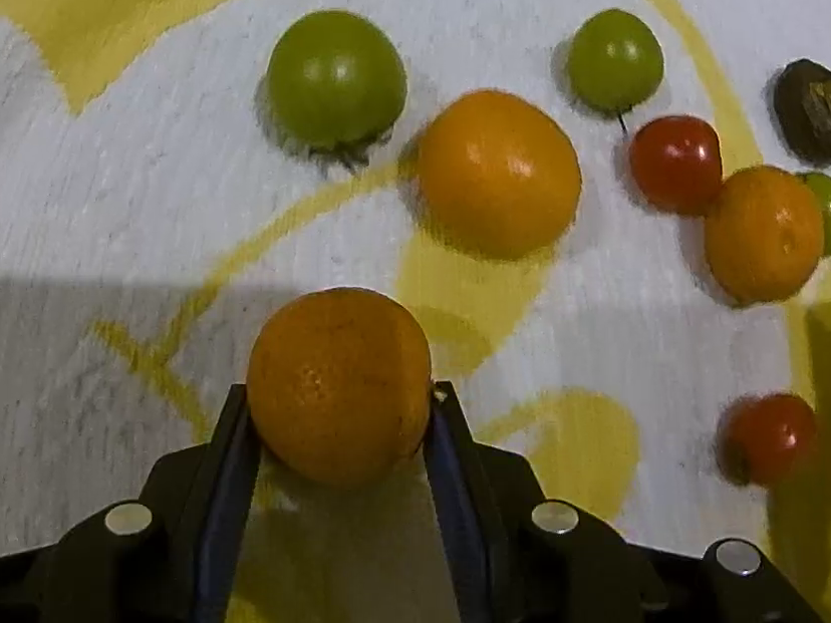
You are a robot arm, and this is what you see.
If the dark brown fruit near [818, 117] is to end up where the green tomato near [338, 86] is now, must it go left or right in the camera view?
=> left
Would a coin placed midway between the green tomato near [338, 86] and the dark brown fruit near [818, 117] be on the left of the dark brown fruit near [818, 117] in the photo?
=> yes
